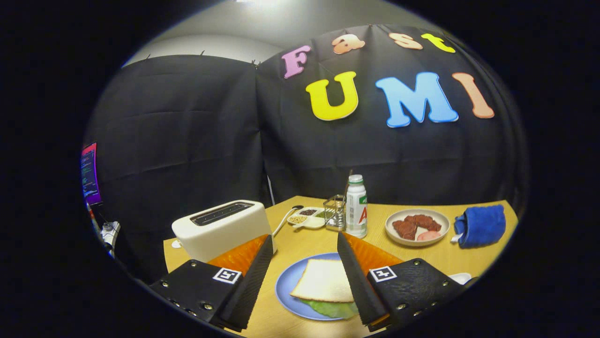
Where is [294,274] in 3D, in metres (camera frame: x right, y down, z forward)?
(-0.021, 0.236, 0.253)

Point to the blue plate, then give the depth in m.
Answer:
[286,281], 0.230 m

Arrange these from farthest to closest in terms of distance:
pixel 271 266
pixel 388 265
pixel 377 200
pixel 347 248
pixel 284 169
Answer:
pixel 284 169 → pixel 377 200 → pixel 271 266 → pixel 347 248 → pixel 388 265

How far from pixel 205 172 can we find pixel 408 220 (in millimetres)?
1061

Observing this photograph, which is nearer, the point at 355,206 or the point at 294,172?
the point at 355,206

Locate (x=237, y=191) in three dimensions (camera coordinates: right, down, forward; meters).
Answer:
(-0.470, 0.130, 1.001)

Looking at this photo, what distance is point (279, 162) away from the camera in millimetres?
1063

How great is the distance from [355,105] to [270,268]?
0.837 meters

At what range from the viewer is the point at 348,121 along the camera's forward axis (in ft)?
2.352

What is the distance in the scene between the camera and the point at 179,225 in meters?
0.212

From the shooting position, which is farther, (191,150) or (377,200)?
(191,150)

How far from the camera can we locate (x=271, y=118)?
3.414 ft

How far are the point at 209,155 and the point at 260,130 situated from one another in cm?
46.6

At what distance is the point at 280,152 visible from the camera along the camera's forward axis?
40.75 inches

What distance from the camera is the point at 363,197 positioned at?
1.178 ft

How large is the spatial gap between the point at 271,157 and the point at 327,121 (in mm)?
533

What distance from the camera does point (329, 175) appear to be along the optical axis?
82.2 cm

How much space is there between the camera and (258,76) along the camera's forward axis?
1087 millimetres

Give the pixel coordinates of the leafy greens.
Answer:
(332, 308)
